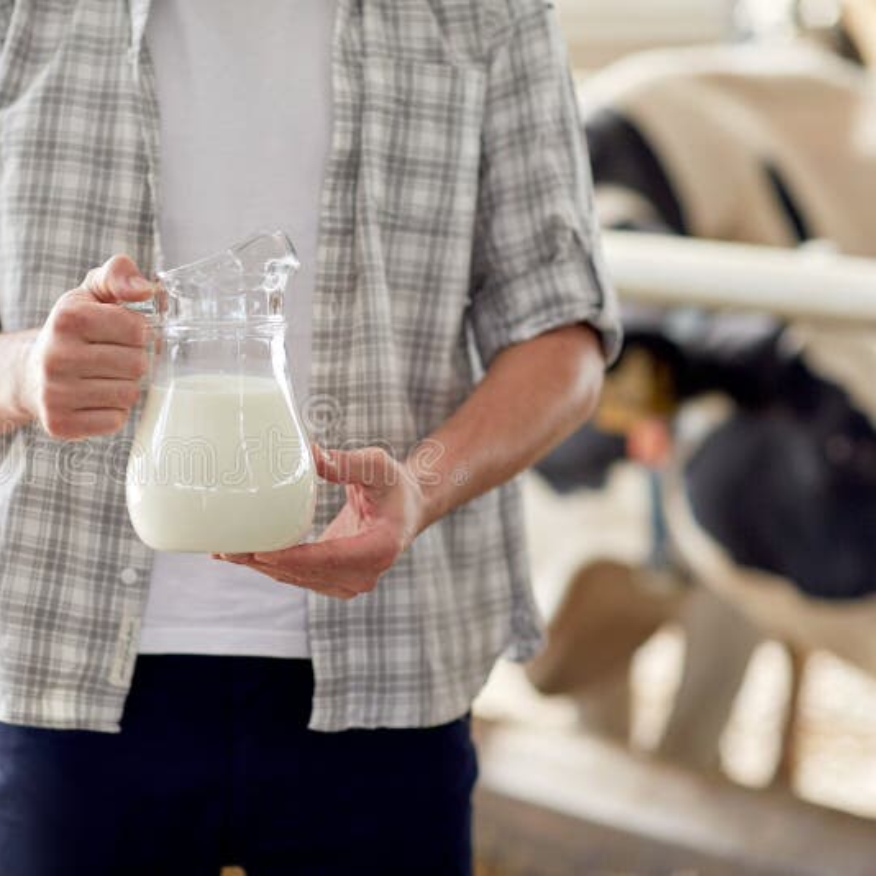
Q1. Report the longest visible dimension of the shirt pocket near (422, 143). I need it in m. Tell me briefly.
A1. Probably 0.12 m.

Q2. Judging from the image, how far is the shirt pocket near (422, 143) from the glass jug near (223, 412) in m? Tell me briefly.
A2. Estimated: 0.30 m.

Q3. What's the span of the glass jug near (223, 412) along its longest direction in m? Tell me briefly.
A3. Maybe 0.19 m.

